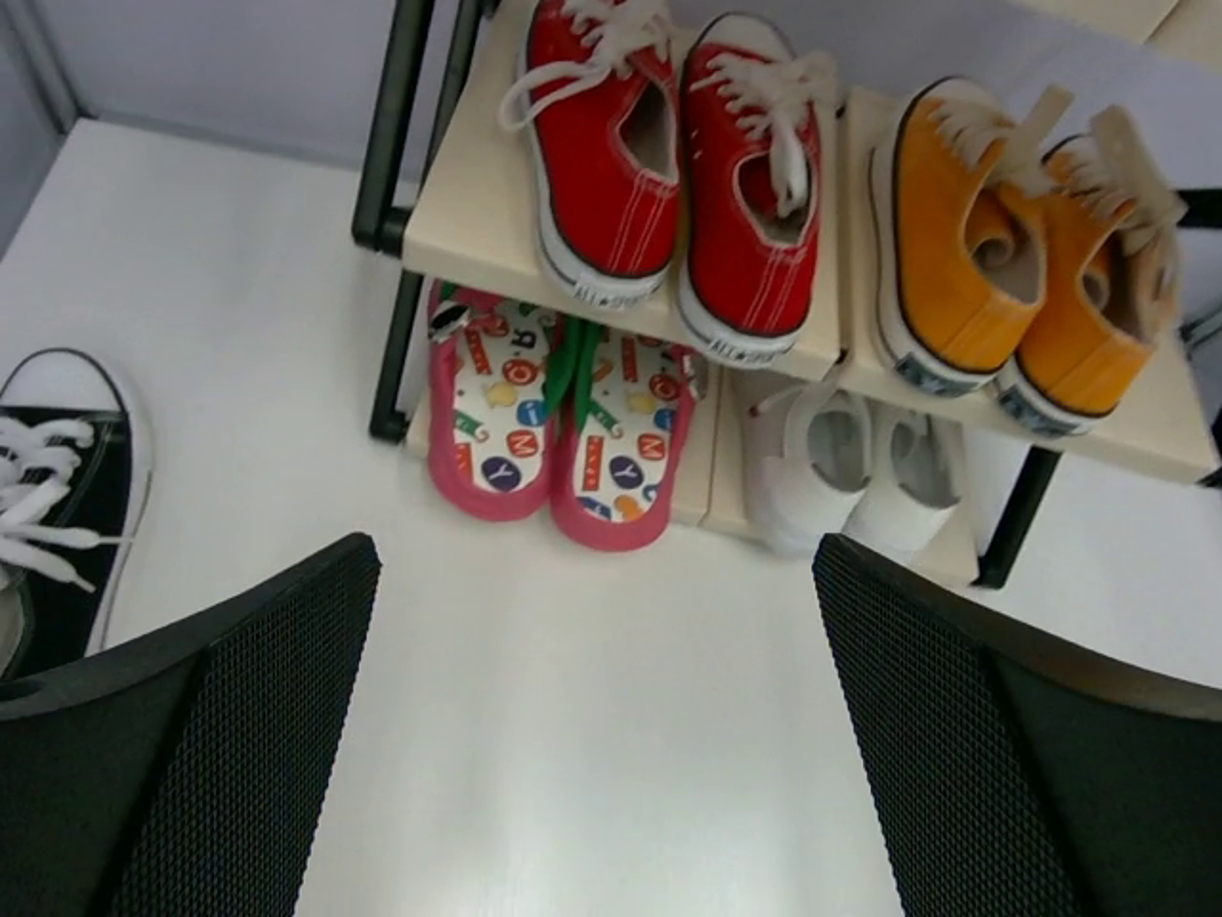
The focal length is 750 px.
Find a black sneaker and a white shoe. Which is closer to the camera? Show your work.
Black sneaker: at (73, 428), depth: about 45.7 cm
White shoe: at (808, 428), depth: about 53.1 cm
Depths: 45.7 < 53.1
Closer: black sneaker
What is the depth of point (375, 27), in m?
0.58
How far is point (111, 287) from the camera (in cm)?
56.8
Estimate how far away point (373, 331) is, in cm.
59.9
